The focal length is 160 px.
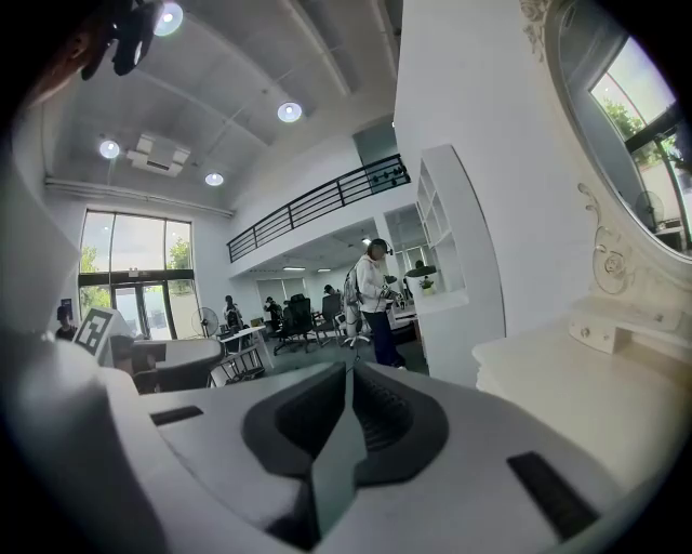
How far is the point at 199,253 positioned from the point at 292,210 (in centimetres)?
337.9

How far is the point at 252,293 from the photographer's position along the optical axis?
5.530 meters

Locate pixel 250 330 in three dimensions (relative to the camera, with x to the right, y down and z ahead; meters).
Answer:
(-1.729, 0.864, 2.493)

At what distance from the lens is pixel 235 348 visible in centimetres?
226.3

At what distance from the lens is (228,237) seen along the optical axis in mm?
4991

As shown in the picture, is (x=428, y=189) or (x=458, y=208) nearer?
(x=458, y=208)

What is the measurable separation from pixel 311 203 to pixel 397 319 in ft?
11.150

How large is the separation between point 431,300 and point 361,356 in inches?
57.41

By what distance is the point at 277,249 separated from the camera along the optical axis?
411.0cm

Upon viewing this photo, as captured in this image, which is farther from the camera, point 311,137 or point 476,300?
point 311,137

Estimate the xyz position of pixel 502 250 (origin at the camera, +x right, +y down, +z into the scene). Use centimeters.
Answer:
(88.4, -17.4, 75.1)

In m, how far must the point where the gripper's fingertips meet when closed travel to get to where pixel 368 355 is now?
2.441

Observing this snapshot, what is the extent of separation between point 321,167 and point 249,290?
15.622 feet

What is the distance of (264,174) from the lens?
13.642ft

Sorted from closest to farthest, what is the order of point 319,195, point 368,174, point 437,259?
point 437,259
point 368,174
point 319,195

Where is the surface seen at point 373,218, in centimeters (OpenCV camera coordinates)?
(45.3, -125.5, 317.2)

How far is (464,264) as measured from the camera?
3.012ft

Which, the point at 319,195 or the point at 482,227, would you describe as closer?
the point at 482,227

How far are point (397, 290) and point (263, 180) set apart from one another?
4.964 m

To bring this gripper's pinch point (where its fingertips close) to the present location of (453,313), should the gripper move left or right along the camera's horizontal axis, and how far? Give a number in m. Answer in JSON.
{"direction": "right", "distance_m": 0.673}

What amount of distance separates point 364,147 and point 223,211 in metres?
5.006

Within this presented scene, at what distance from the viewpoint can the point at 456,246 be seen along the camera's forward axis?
0.927 m

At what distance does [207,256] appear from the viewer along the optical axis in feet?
13.907

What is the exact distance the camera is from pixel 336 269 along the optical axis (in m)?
5.701

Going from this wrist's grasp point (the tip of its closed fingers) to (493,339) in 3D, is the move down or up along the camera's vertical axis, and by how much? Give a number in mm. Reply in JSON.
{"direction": "down", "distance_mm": 345}

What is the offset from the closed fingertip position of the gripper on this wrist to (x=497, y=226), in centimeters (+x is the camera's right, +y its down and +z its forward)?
(85.0, -36.1, 62.5)

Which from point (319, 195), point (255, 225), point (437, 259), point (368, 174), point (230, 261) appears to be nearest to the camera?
point (437, 259)
